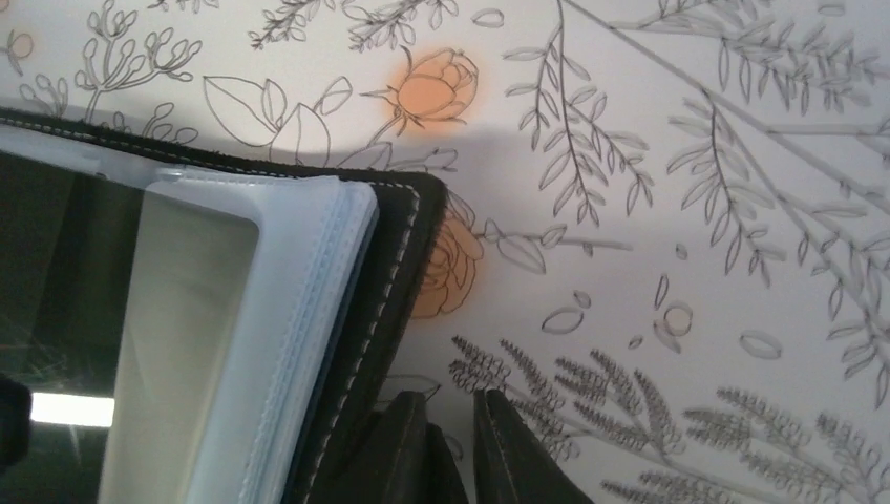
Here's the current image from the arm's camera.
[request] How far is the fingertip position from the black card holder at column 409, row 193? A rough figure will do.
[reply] 5 cm
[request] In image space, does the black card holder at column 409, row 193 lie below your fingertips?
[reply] no
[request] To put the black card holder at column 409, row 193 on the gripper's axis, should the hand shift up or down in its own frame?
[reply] up
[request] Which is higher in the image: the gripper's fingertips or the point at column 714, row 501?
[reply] the gripper's fingertips
